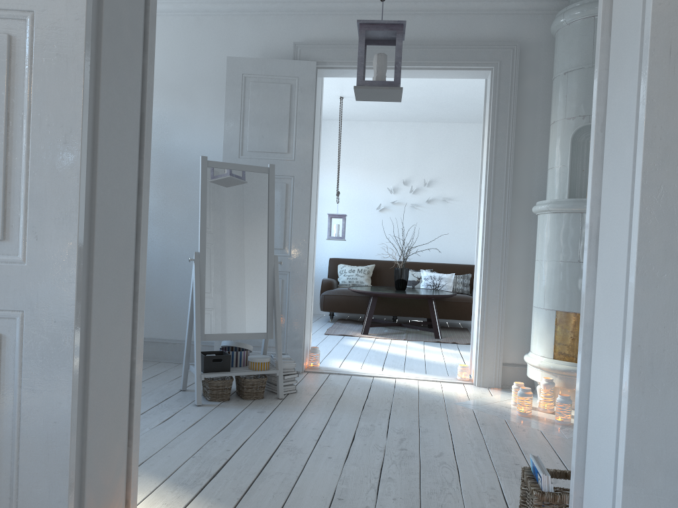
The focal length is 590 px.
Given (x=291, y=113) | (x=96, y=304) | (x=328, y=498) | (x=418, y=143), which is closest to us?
(x=96, y=304)

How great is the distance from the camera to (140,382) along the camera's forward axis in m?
1.78

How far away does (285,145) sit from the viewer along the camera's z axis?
4.38 m

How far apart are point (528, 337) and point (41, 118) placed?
3.68 metres

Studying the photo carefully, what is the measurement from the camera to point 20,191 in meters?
1.42

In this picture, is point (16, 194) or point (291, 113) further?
point (291, 113)

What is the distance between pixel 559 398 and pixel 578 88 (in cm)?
194

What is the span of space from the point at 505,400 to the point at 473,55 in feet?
8.03

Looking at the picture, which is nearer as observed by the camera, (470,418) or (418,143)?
(470,418)

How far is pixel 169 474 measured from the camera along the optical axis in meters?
2.40

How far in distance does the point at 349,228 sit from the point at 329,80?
2.51 metres

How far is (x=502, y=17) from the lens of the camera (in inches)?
168

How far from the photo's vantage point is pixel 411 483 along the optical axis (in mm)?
2432

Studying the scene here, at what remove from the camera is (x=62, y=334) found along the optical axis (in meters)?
1.42

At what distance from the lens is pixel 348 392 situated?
3934mm

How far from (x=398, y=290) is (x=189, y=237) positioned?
312 centimetres

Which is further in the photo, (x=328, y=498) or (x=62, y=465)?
(x=328, y=498)

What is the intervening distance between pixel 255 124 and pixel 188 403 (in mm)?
2087

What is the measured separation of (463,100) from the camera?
7.05 m

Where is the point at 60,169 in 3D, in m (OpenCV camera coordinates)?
(-0.67, -0.23, 1.41)

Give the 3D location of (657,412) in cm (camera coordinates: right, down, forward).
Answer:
(67, 31, 124)

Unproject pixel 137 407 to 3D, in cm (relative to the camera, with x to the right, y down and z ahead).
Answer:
(-61, 43, 178)

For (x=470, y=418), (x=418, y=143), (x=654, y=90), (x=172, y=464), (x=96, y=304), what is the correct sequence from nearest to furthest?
1. (x=654, y=90)
2. (x=96, y=304)
3. (x=172, y=464)
4. (x=470, y=418)
5. (x=418, y=143)
